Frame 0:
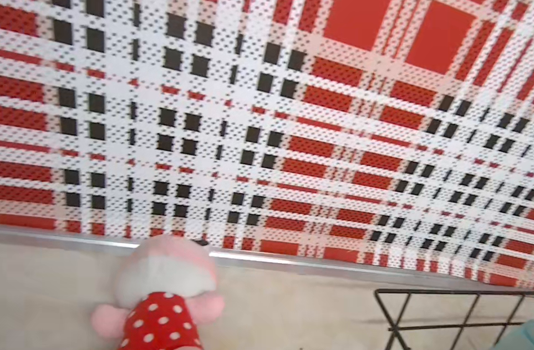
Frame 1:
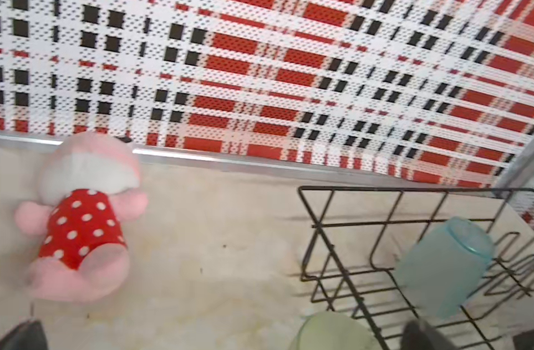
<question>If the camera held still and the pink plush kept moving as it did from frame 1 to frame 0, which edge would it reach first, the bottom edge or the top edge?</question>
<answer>the bottom edge</answer>
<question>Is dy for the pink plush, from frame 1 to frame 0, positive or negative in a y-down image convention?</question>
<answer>positive</answer>
